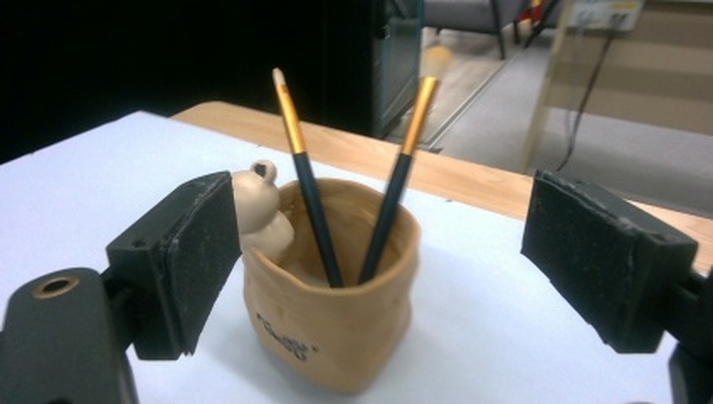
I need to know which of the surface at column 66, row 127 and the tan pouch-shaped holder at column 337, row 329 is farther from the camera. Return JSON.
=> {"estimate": "surface at column 66, row 127"}
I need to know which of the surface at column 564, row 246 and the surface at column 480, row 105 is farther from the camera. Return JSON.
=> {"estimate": "surface at column 480, row 105"}
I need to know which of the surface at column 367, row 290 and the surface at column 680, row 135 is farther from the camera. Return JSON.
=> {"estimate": "surface at column 680, row 135"}
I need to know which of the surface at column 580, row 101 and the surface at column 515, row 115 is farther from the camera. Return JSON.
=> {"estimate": "surface at column 515, row 115"}
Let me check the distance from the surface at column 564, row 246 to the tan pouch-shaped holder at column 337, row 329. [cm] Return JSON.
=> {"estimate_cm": 8.6}
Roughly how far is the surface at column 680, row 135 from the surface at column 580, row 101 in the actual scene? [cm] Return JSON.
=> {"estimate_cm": 109.3}
